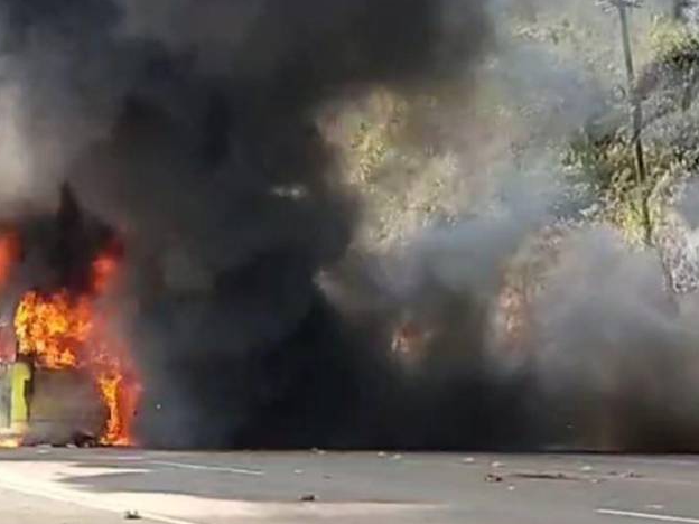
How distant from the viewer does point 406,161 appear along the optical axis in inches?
1313

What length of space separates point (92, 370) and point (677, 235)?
13.1 m

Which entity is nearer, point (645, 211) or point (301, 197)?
point (301, 197)

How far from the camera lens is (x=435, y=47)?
89.0 feet

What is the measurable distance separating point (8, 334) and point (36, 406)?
2097mm

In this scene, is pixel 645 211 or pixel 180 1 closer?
pixel 180 1

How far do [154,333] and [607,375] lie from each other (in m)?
8.95

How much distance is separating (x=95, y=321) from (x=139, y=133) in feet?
13.7

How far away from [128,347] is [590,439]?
9439 millimetres

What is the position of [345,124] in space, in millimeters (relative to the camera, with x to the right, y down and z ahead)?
(-85, -2931, 29237)

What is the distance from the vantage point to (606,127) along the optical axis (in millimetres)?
33765

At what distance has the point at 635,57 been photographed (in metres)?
33.3

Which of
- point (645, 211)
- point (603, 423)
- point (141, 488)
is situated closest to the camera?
point (141, 488)

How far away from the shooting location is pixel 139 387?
1097 inches

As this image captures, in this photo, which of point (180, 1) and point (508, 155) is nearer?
point (180, 1)

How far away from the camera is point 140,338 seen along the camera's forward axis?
90.3 feet

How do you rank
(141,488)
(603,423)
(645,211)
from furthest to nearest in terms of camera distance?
(645,211)
(603,423)
(141,488)

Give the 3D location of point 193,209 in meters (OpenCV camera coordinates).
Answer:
(-3.07, -1.02, 26.75)

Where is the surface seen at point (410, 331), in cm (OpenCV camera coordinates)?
(129, 148, 2885)

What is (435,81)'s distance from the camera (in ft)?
93.8

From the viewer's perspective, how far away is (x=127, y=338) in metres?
27.8

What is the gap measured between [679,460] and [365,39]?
11.2 m

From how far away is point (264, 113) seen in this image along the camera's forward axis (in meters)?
27.1
